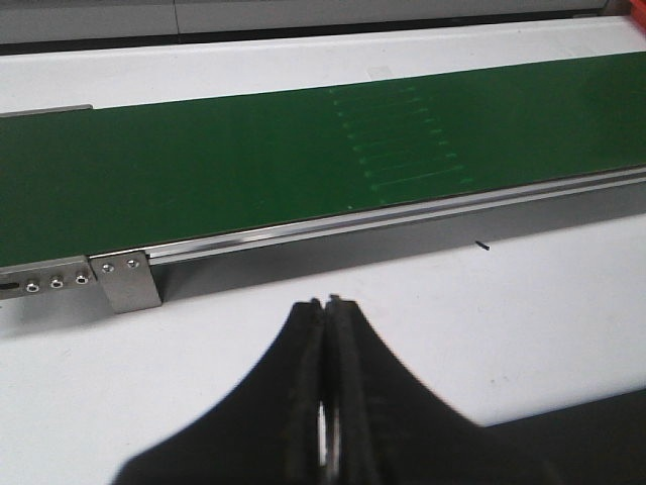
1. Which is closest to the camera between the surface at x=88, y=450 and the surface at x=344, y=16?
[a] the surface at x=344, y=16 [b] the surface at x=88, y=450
[b] the surface at x=88, y=450
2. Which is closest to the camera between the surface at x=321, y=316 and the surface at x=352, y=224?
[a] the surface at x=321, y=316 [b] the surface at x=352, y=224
[a] the surface at x=321, y=316
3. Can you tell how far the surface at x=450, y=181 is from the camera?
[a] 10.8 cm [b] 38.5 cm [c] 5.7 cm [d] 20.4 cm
[b] 38.5 cm
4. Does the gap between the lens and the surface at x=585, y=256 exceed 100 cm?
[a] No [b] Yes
[a] No
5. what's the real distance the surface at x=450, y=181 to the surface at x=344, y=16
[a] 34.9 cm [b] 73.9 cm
[a] 34.9 cm
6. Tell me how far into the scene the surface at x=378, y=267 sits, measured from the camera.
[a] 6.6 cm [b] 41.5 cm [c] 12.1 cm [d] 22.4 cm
[b] 41.5 cm
